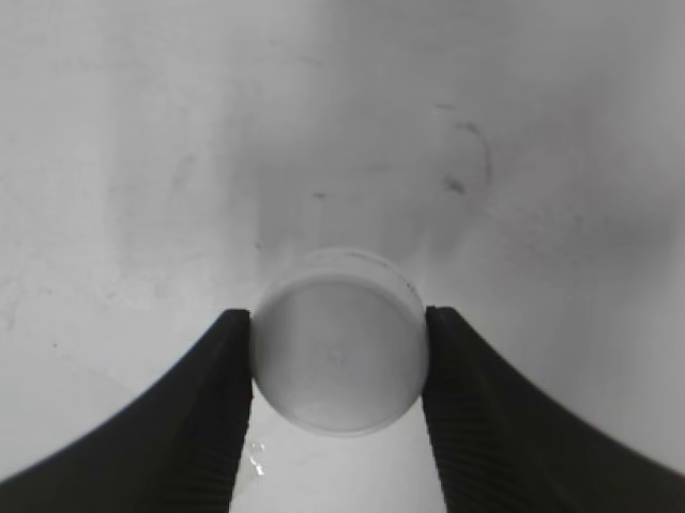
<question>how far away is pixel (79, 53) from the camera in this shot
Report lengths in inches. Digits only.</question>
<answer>5.1</answer>
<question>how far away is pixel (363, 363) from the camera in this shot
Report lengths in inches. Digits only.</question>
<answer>4.2</answer>
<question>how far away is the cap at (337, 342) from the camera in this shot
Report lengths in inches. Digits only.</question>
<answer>4.2</answer>
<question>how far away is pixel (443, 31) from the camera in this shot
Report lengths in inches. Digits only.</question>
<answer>4.8</answer>
